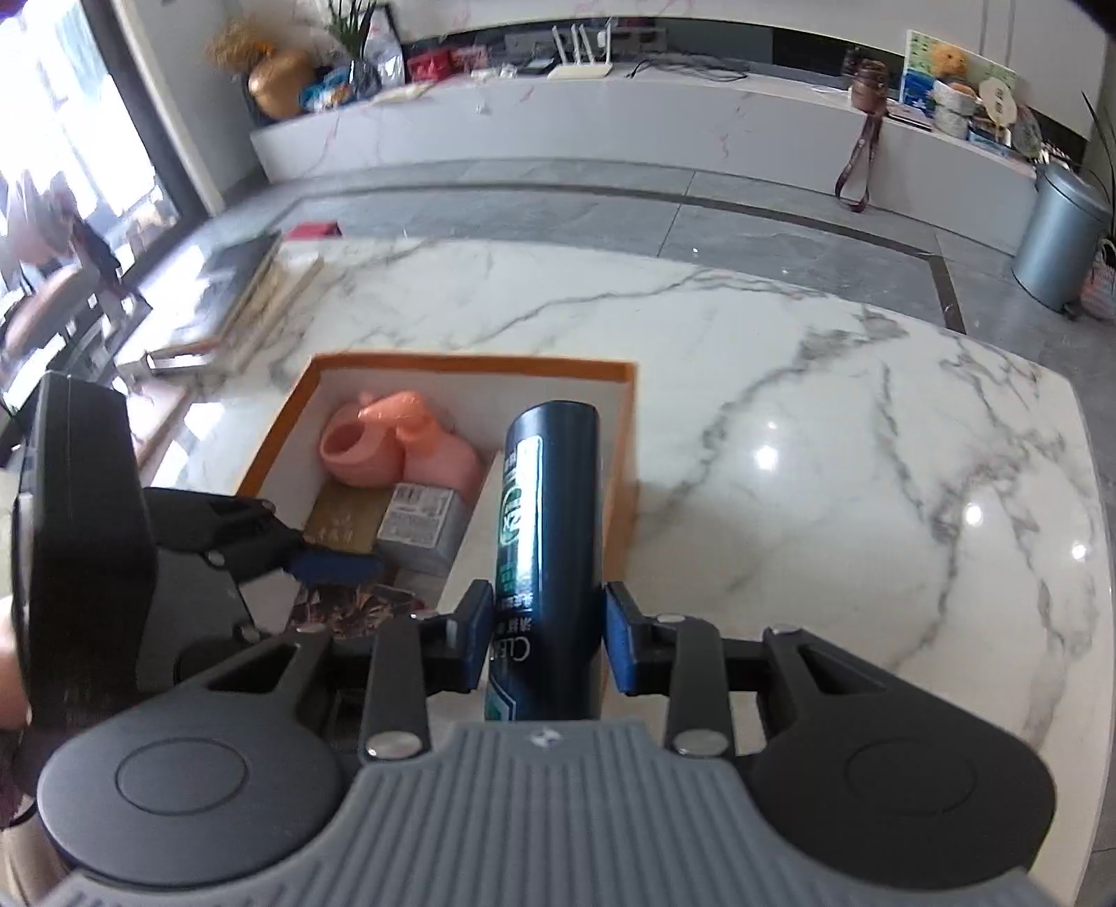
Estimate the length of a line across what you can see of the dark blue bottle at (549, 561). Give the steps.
Physical size ≈ 2.8 cm
Opposite edges: (497, 558), (600, 565)
Size in the image = sqrt((600 - 497)^2 + (565 - 558)^2) = 103 px
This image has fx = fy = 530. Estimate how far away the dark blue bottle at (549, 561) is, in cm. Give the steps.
Distance = focal length * physical size / size in the image = 530 * 2.8 / 103 = 14.4 cm
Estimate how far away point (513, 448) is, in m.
0.157
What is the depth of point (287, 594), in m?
0.314
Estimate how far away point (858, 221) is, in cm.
121.0
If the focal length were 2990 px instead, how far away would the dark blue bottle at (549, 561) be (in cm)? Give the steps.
Distance = focal length * physical size / size in the image = 2990 * 2.8 / 103 = 81.3 cm
